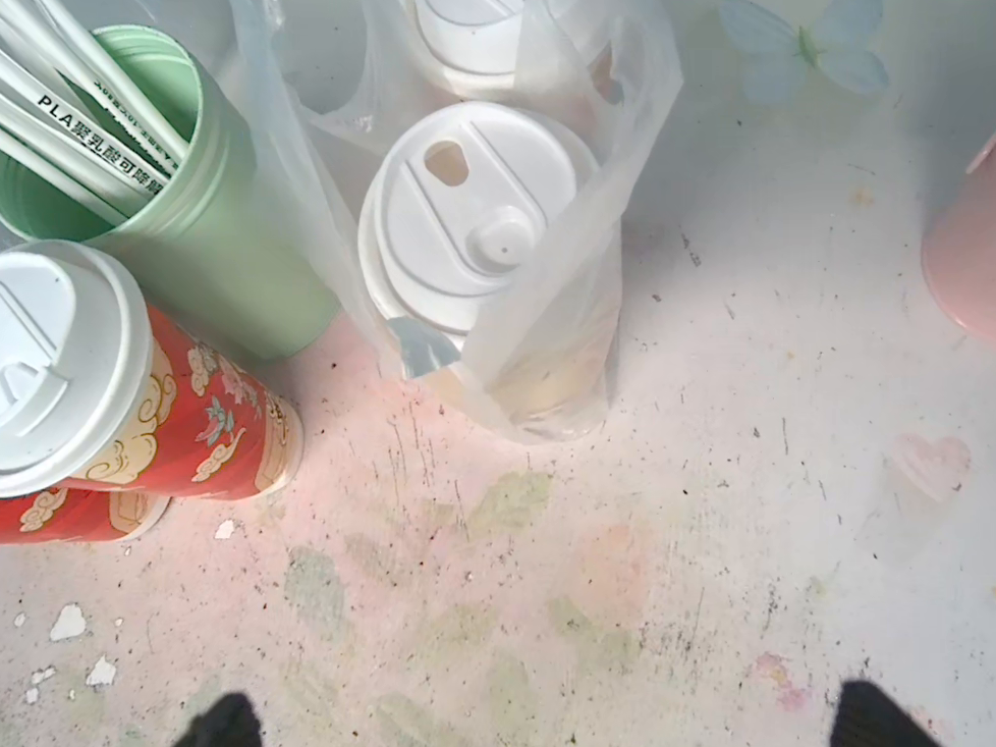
Input: If one sentence says the white lid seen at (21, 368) is not left of centre and another says the white lid is not right of centre, which sentence is correct, the first or the second?
Output: the second
Input: Trimming a strip off just one side edge, which side, right or left, would you crop to cut out the mint-green cup but keep the white lid?
Output: right
